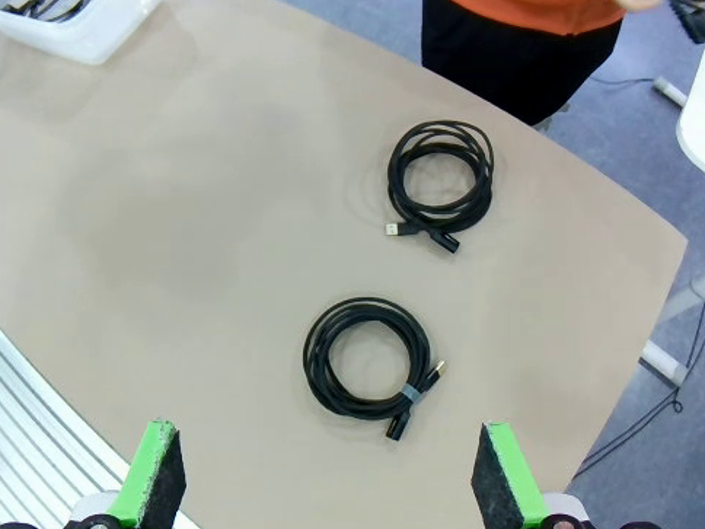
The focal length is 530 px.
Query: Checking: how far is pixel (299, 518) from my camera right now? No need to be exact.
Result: 49 centimeters
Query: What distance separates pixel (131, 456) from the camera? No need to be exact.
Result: 51 centimeters
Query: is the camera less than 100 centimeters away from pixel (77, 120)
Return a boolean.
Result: true
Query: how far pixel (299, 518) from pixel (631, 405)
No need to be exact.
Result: 123 centimeters
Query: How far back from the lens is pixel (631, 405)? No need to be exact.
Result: 136 centimeters
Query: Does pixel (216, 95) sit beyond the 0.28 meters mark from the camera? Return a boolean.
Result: true
